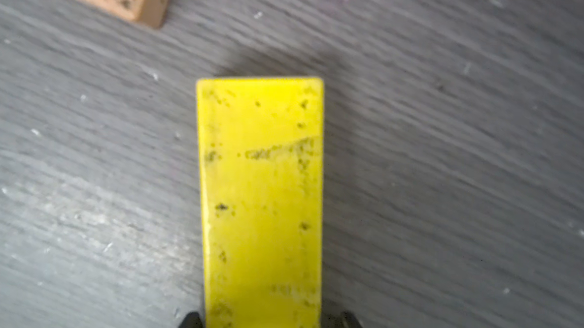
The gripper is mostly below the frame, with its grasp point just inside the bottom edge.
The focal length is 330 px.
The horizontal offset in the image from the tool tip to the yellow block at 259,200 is 0.005 m left.
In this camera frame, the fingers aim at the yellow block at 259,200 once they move up.
